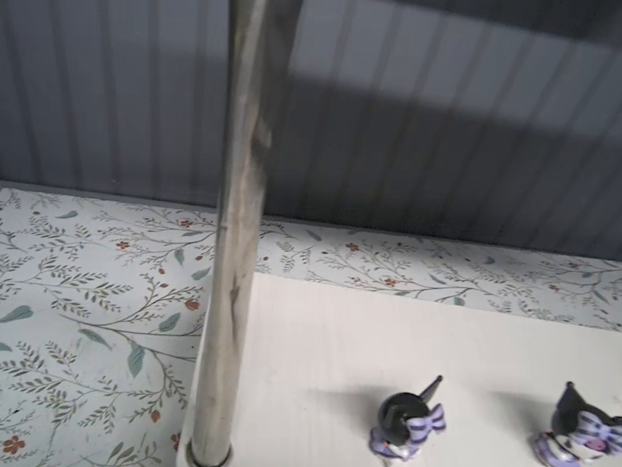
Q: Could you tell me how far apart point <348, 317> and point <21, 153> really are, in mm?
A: Around 505 millimetres.
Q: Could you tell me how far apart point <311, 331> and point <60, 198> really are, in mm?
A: Around 397 millimetres.
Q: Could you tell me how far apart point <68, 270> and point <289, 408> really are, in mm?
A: Around 300 millimetres.
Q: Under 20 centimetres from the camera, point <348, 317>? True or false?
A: false
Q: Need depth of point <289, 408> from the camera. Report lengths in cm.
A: Close to 28.6 centimetres.
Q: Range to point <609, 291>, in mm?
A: About 656 millimetres from the camera.
